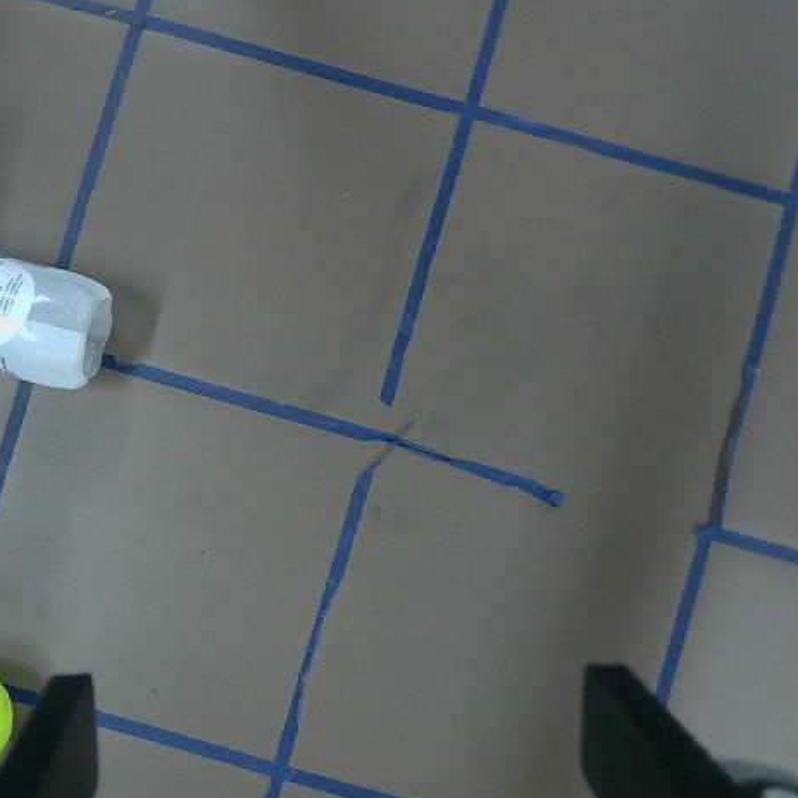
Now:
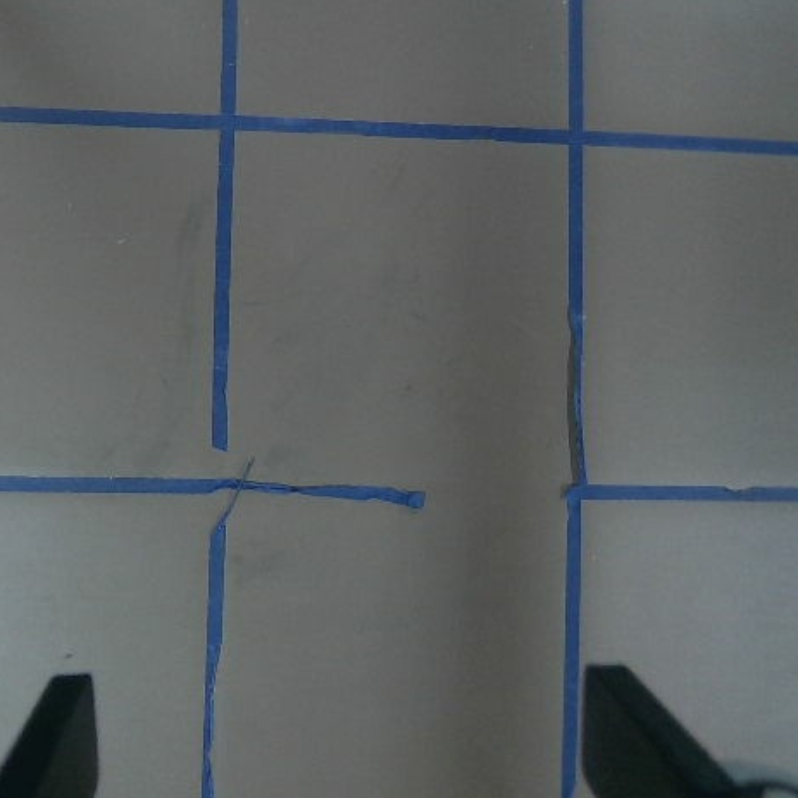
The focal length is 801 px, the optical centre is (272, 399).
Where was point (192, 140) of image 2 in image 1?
[432, 119]
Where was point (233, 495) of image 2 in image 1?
[387, 448]
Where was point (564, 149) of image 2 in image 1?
[779, 210]
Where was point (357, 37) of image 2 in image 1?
[609, 60]
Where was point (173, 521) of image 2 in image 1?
[326, 458]
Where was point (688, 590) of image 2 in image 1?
[793, 654]
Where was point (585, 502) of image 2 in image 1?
[714, 544]
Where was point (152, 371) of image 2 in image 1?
[343, 318]
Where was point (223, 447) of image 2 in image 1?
[388, 403]
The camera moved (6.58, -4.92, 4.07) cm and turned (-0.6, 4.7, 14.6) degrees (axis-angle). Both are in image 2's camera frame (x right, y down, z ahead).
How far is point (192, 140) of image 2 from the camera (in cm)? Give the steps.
Match in image 1: (432, 119)
Lens distortion: small
Without the rotation = (432, 119) rotated by (0.6, -4.7, -14.6) degrees = (290, 89)
Disparity in x = 290 − 192 = 98 px
Pixels from centre = 290 − 272 = 18 px
Depth = (focal length × move right − pixels from centre × move ahead) / disparity = (801 × 6.58 − 18 × 4.07) / 98 = (5270.58 − 73.26) / 98 = 5197.32 / 98 = 53.0 cm
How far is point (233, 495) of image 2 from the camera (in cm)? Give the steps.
Match in image 1: (387, 448)
Lens distortion: small
Without the rotation = (387, 448) rotated by (0.6, -4.7, -14.6) degrees = (329, 417)
Disparity in x = 329 − 233 = 96 px
Pixels from centre = 329 − 272 = 57 px
Depth = (focal length × move right − pixels from centre × move ahead) / disparity = (801 × 6.58 − 57 × 4.07) / 96 = (5270.58 − 231.99) / 96 = 5038.59 / 96 = 52.5 cm
